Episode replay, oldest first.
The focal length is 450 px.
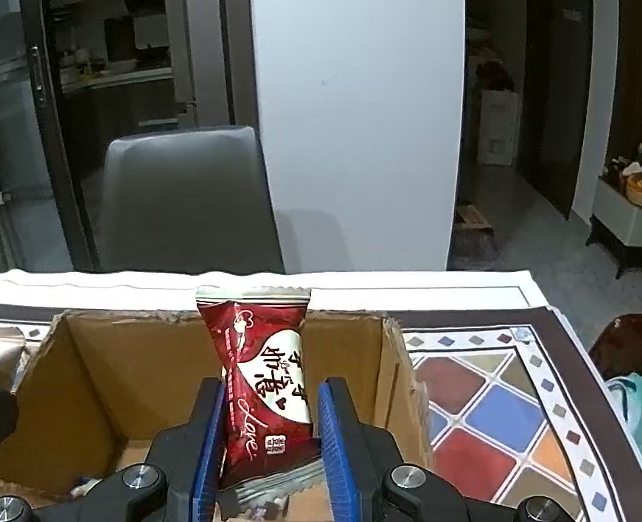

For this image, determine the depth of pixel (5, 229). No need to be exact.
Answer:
151 centimeters.
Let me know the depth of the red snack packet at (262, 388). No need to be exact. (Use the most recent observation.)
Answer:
11 centimeters.
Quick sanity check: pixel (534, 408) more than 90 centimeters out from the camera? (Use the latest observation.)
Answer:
No.
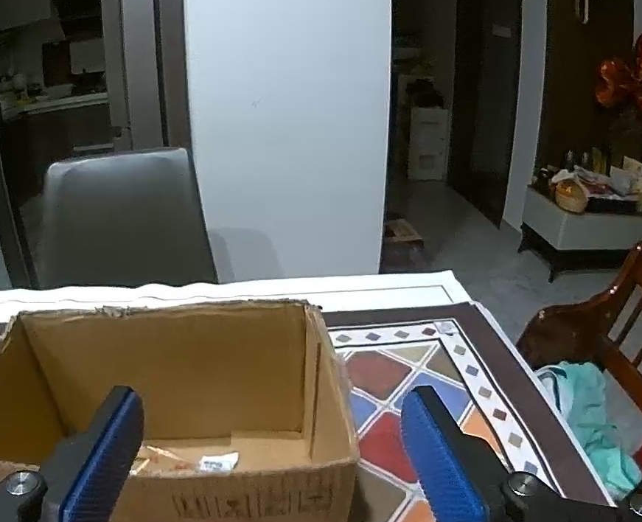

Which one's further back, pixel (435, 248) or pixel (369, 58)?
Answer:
Pixel (435, 248).
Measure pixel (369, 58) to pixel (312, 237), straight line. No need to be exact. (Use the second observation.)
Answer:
60 centimeters.
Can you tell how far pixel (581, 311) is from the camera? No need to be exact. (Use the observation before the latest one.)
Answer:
173 centimeters.
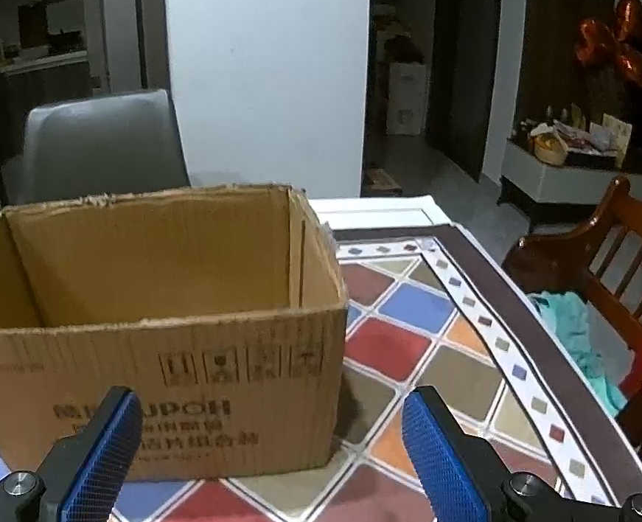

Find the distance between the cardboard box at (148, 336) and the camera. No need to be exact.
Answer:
20 centimeters.
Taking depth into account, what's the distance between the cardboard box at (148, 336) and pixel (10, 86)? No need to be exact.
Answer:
363 centimeters.
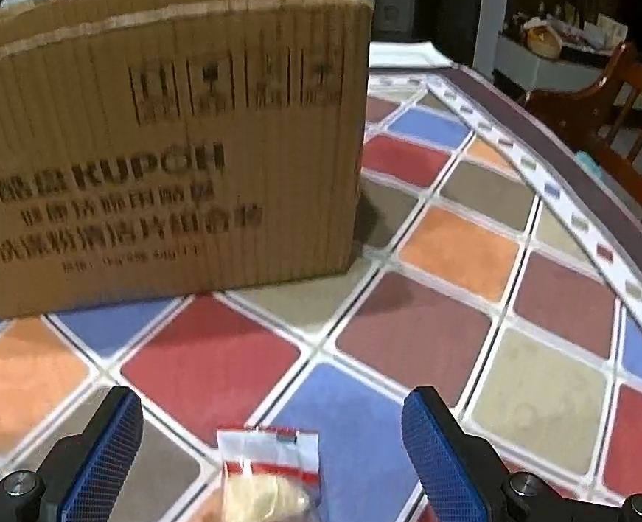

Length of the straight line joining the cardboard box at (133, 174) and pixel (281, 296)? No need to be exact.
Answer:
11 centimeters.
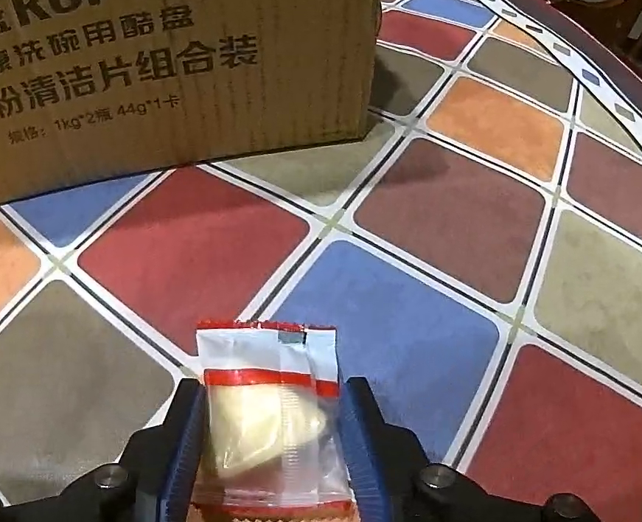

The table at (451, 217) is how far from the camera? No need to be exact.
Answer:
18 centimeters.
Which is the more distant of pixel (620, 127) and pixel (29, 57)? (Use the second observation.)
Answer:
Pixel (29, 57).
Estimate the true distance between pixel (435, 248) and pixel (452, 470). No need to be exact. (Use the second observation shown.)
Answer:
247 centimeters.
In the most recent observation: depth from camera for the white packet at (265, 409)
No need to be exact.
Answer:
12 centimeters.
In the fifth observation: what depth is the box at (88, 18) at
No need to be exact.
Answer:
12 centimeters.
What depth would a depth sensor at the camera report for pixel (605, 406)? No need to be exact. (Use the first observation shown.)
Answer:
39 centimeters.
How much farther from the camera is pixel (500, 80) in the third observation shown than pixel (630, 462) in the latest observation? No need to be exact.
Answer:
226 centimeters.
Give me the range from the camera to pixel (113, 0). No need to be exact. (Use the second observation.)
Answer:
125 centimeters.
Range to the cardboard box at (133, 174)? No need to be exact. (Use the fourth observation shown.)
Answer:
18 centimeters.
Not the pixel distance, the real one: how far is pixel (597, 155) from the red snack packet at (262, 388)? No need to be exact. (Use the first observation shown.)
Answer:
262 centimeters.
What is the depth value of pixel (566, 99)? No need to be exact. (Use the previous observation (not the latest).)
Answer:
62 centimeters.
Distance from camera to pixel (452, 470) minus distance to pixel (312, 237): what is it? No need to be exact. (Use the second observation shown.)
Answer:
-140 centimeters.
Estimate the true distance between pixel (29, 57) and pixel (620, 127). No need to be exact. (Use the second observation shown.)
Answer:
430 centimeters.
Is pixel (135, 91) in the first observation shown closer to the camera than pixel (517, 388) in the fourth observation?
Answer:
No.
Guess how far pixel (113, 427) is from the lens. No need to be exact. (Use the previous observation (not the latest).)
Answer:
9 centimeters.
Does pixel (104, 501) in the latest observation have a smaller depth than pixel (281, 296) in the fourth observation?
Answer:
Yes.
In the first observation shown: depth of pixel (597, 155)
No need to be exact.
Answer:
213 centimeters.
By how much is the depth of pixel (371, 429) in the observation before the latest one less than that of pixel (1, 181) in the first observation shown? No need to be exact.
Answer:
127 centimeters.
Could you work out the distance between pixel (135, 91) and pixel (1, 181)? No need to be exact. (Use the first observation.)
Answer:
190 centimeters.
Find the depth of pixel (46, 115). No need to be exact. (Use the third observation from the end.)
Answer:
88 centimeters.
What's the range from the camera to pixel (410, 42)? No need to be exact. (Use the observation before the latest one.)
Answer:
306 centimeters.
